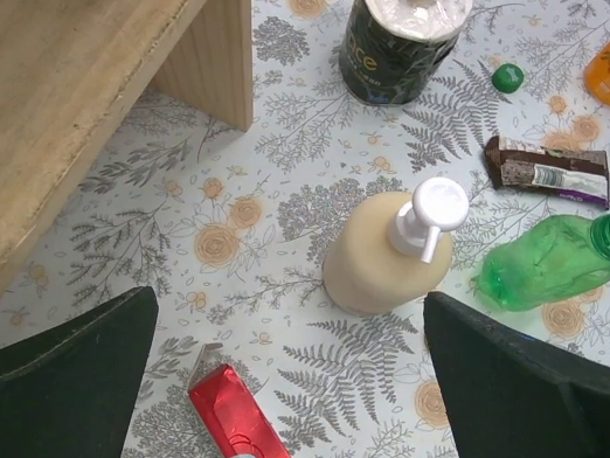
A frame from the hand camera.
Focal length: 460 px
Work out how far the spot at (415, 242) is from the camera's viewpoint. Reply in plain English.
The spot at (415, 242) is at a depth of 10.6 inches.

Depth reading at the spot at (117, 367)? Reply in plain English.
Along the camera's viewing axis, the spot at (117, 367) is 4.6 inches out.

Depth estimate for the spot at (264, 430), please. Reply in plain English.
The spot at (264, 430) appears at a camera distance of 12.8 inches.

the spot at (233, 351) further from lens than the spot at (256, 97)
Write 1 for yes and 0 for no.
0

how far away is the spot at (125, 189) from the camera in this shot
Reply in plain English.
Measured from the camera, the spot at (125, 189) is 16.6 inches away.

